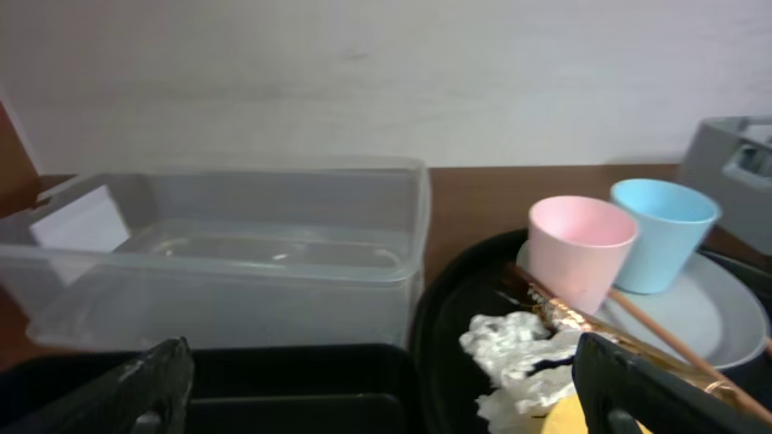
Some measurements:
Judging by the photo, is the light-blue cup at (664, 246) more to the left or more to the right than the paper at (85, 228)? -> Right
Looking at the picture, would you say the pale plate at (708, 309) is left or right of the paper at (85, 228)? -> Right
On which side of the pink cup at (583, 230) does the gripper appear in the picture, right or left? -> Left
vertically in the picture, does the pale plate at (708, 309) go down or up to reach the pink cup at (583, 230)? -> Up
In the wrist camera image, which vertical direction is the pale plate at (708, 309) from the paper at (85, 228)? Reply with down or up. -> Down
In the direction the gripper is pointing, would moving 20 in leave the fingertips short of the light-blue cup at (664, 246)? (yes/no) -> No
